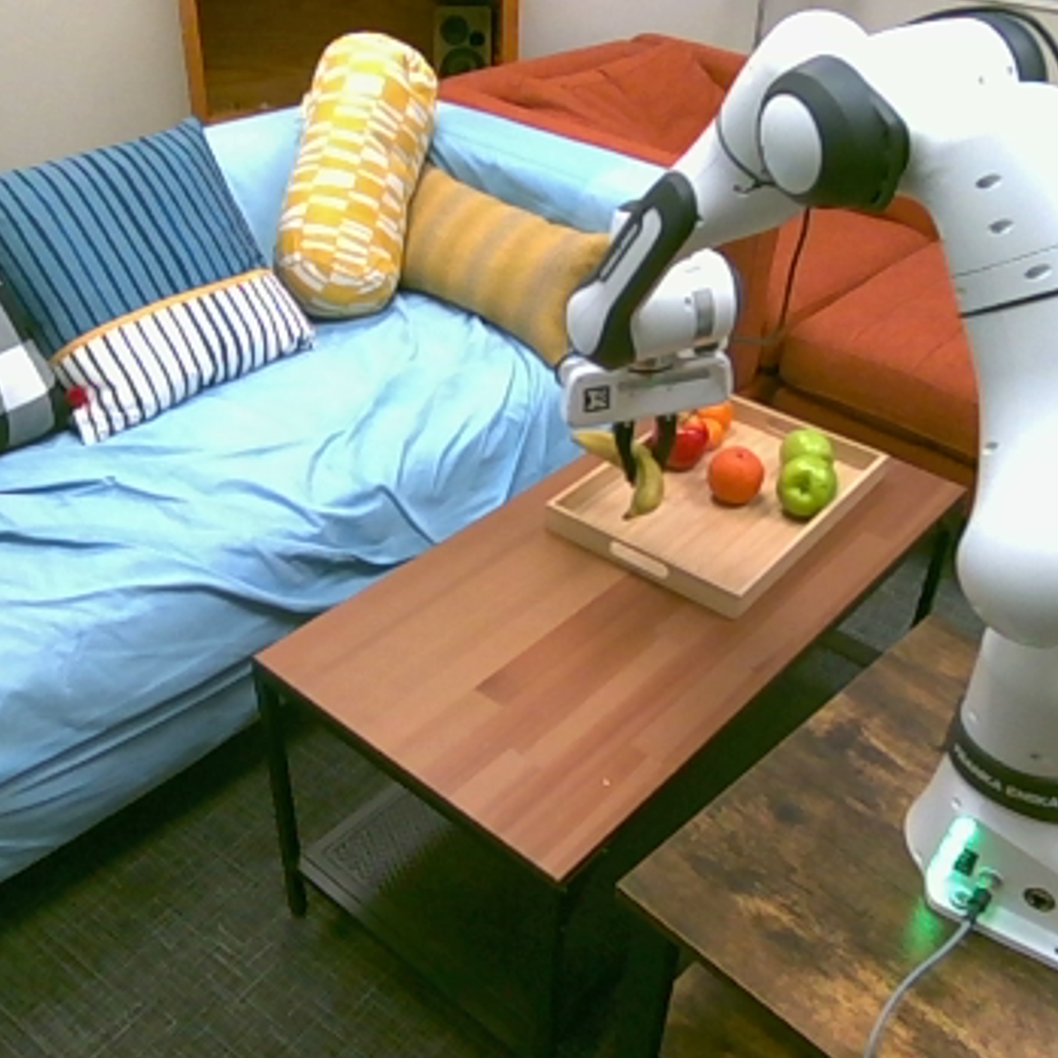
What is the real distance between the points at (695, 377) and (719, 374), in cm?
2.8
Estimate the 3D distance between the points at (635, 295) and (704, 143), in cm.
15.3
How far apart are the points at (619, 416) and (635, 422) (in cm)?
2.7
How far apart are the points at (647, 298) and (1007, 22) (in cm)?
38.0
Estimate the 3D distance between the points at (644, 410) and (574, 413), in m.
0.08
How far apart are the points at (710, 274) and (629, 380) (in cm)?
19.5
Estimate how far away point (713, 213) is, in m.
1.03
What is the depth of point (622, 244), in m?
1.11
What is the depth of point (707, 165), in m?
1.02
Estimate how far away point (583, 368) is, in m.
1.34
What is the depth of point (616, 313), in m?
1.15
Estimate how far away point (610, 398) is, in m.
1.36
